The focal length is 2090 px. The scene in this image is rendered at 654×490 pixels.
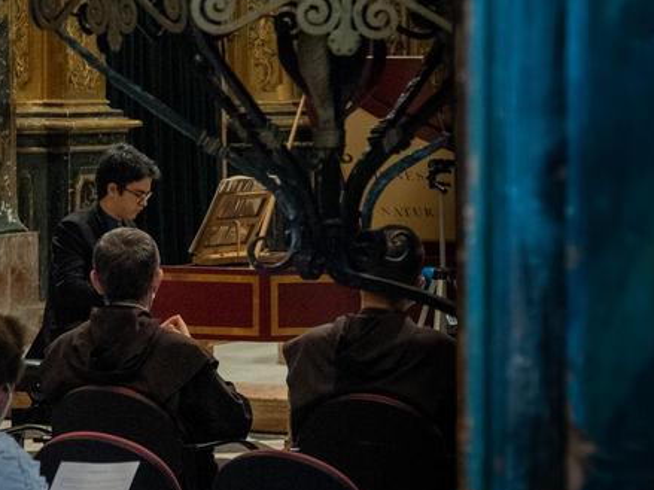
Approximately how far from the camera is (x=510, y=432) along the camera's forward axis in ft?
5.45

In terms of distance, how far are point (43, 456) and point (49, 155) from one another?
7101 millimetres

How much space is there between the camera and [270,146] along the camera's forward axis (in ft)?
8.43

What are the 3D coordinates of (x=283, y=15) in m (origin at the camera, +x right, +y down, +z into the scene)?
(-0.06, -0.29, 2.66)

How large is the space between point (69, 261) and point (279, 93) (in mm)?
6970

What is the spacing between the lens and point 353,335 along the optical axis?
463cm

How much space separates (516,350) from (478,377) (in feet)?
0.16

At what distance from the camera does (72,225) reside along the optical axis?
6.95 meters

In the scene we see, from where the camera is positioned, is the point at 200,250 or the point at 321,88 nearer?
the point at 321,88

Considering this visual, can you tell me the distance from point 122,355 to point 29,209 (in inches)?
235

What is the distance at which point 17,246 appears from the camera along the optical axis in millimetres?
10001

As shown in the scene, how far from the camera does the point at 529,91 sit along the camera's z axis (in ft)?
5.36

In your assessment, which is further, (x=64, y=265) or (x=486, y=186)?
(x=64, y=265)

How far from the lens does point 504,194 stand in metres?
1.65

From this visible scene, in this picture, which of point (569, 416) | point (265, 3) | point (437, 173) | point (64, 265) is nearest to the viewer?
point (569, 416)

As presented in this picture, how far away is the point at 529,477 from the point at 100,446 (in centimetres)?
251

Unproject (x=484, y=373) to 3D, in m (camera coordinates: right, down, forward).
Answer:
(0.13, 0.10, 1.68)

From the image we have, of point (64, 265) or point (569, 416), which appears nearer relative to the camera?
point (569, 416)

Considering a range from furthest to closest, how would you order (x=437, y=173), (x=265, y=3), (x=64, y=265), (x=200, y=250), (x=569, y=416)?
1. (x=200, y=250)
2. (x=64, y=265)
3. (x=437, y=173)
4. (x=265, y=3)
5. (x=569, y=416)

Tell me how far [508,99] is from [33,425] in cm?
450

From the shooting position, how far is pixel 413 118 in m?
2.62

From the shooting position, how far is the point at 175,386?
16.5ft

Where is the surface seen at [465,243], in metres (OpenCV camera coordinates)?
(0.11, 0.00, 1.72)
